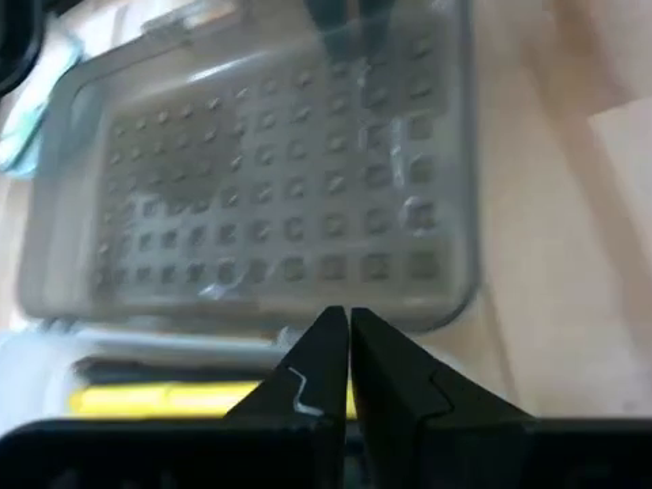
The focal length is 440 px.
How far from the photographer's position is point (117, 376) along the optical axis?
0.183 meters

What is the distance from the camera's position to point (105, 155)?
251 millimetres

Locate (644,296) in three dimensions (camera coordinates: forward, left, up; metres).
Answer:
(0.129, -0.091, -0.015)

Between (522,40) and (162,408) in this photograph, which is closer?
(162,408)

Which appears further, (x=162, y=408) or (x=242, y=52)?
(x=242, y=52)

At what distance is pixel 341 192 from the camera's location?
0.586 feet

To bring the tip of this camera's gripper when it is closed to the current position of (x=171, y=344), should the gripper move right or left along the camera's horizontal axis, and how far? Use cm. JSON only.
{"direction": "left", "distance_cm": 7.1}

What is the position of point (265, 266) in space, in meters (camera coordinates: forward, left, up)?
(0.182, 0.025, -0.009)

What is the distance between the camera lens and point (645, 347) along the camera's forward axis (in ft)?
0.408

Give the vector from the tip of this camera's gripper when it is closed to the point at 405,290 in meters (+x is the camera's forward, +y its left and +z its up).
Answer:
(0.047, -0.023, 0.004)

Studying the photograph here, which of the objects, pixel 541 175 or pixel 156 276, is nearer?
pixel 541 175

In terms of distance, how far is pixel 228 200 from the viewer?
0.662ft

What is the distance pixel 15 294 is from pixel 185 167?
14.8 centimetres

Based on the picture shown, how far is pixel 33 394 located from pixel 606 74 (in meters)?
0.294

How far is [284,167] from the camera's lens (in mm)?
194

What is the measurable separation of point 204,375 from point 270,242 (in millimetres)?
60

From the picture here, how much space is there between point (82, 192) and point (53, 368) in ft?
0.325

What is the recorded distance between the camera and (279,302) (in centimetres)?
17.5

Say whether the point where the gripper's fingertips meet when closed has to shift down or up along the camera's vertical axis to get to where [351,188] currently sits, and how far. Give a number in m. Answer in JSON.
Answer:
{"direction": "up", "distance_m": 0.043}

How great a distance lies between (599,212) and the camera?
0.142 m

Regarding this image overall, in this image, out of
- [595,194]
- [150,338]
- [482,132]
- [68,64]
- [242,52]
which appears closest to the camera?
[595,194]

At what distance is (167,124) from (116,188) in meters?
0.046

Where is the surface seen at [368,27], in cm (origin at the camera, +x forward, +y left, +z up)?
(19.8, -1.9, 9.7)

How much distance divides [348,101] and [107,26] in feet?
0.860

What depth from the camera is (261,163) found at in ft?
0.657

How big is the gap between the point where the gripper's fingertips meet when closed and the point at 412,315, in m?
0.050

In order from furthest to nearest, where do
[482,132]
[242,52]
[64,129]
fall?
[64,129], [242,52], [482,132]
